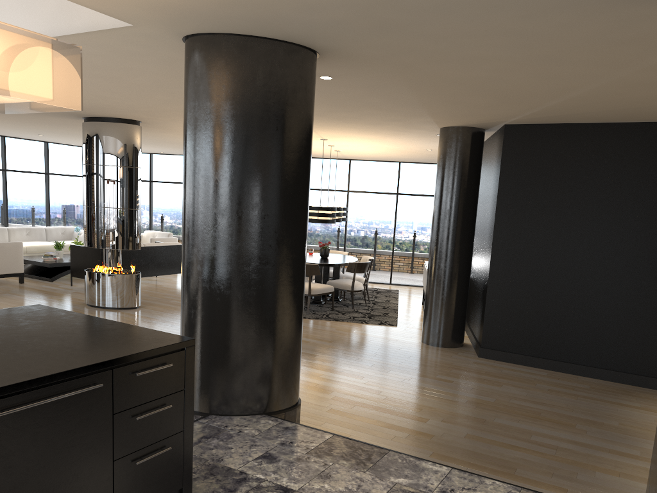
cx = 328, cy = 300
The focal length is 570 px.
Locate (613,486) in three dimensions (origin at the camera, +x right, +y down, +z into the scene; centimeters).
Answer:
(188, 122, 374)

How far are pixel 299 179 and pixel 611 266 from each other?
3903 millimetres

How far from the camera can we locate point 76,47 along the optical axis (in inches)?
90.2

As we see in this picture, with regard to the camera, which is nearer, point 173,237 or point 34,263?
point 34,263

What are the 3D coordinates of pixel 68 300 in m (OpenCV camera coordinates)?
(-4.06, 0.00, 8.85)

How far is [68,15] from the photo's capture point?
12.4 feet

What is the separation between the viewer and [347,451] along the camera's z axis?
3.51m

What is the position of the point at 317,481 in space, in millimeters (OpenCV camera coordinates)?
(-58, 991, 3114)

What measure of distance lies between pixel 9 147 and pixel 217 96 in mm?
10634

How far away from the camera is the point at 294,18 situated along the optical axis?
319 cm

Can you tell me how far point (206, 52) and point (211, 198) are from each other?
0.91m

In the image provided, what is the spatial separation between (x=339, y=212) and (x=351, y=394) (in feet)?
19.8

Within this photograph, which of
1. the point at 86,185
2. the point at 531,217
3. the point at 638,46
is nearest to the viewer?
the point at 638,46

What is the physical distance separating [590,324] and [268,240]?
162 inches

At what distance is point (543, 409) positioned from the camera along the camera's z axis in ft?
16.9

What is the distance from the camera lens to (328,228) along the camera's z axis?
42.4 ft

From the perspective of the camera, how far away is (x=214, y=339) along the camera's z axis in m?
3.88

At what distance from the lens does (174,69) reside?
4632 mm

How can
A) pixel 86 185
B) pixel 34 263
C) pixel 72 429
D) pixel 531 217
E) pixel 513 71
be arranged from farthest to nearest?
pixel 34 263, pixel 86 185, pixel 531 217, pixel 513 71, pixel 72 429

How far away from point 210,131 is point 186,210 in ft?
1.81

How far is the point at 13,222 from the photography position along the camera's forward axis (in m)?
12.4

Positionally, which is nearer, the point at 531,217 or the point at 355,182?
the point at 531,217

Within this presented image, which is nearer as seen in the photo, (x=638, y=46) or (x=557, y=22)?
(x=557, y=22)
